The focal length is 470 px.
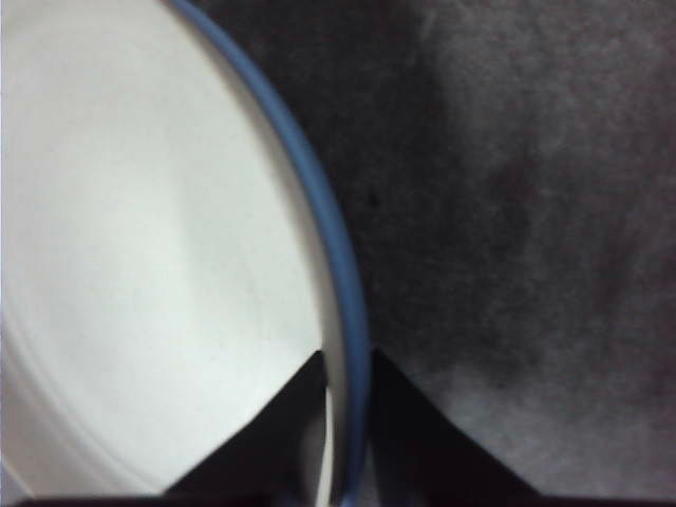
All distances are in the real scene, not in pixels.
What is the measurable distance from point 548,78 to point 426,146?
31 millimetres

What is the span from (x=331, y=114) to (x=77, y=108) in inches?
3.38

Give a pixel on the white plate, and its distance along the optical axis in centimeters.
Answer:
(136, 264), 16.3 centimeters

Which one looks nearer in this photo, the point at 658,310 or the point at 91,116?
the point at 658,310

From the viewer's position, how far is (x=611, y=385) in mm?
108

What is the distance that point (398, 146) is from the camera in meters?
0.122

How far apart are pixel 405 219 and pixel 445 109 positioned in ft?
0.095

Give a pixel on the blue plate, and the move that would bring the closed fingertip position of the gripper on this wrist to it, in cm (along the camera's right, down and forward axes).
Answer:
(338, 284), offset (-0.3, -2.2, -0.9)

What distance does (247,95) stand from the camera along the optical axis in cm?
12.4

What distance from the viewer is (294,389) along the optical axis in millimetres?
99

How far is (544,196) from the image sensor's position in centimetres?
10.8

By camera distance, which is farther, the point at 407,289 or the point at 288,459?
the point at 407,289

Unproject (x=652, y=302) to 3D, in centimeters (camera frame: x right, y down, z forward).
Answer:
(6.4, 1.1, 10.1)

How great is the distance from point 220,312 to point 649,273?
0.115 m

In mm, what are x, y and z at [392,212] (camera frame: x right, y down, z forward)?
(12, -10, 127)

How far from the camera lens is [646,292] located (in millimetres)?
101

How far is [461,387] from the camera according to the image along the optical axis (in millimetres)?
127

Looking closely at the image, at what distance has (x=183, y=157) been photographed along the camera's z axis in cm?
14.0

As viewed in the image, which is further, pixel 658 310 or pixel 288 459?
pixel 658 310
